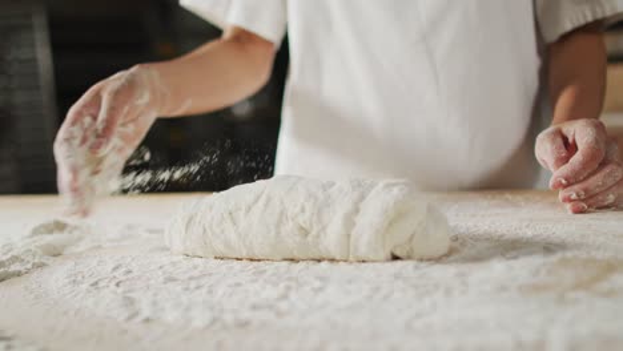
Query: How far away does the dough at pixel column 312, row 222 sit from the point where this was shot? Report lengths in cm. Roughly is fine.
Result: 93 centimeters.
Query: How long is the dough at pixel column 312, row 222 in reality? Report lengths in cm. Roughly is fine.
Result: 29 centimeters.
